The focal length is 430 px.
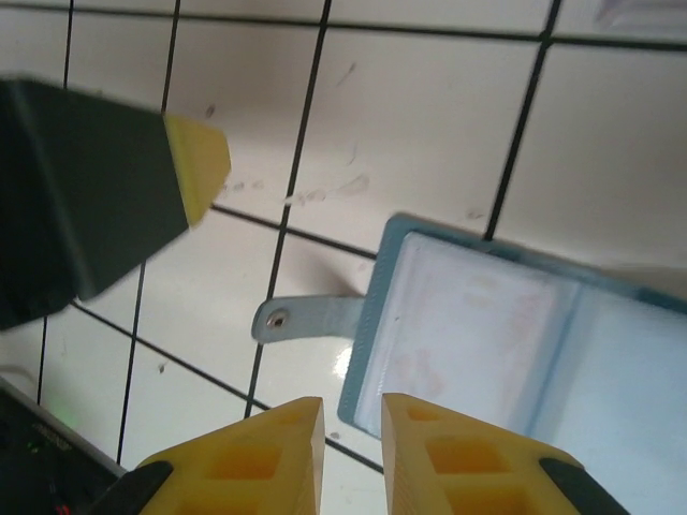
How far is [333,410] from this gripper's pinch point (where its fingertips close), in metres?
0.129

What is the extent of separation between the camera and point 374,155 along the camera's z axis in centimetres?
19.5

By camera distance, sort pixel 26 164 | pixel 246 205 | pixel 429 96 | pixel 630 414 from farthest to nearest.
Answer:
pixel 246 205 > pixel 429 96 > pixel 630 414 > pixel 26 164

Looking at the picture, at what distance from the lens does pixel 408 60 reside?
18.4 centimetres

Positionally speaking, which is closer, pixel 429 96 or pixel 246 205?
pixel 429 96

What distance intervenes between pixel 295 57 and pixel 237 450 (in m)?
0.192

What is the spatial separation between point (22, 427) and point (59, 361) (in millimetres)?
71

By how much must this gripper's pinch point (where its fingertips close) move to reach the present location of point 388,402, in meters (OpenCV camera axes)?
(0.007, -0.007, -0.009)

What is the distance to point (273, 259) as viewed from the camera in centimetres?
22.5

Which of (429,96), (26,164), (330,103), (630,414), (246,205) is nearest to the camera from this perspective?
(26,164)

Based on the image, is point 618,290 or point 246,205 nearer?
point 618,290

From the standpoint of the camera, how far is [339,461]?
8.53 inches

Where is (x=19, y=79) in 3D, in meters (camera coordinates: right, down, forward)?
(-0.074, -0.042, 0.096)

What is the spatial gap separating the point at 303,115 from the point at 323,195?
4.2 centimetres

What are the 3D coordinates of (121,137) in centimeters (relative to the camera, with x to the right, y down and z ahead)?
(-6.0, -3.4, 11.4)

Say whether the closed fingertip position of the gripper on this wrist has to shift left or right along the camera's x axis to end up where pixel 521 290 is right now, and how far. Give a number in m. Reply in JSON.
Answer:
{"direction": "right", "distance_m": 0.067}

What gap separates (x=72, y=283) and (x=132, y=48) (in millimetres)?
205

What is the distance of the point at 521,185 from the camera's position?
16.8 centimetres

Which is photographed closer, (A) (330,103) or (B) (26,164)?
(B) (26,164)

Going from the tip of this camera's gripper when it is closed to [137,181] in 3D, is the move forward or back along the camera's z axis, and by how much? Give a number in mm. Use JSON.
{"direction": "forward", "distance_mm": 27}

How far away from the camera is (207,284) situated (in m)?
0.248

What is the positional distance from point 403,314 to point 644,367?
0.090 meters

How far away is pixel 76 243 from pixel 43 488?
0.300 m

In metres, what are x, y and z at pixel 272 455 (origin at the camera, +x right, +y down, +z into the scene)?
(-0.012, 0.033, 0.071)

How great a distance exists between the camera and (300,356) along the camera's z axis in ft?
0.728

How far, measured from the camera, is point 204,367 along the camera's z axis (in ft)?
0.835

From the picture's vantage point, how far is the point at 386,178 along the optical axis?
0.633 feet
